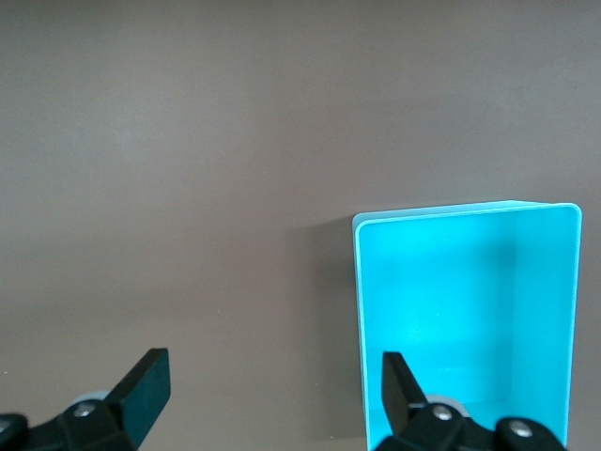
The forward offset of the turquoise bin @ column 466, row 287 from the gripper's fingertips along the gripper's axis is 0.336 meters.
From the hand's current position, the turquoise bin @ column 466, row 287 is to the right.
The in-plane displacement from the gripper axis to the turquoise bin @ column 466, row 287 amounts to 0.243 meters right and 0.064 meters down.
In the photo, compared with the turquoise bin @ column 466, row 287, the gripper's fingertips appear lower.
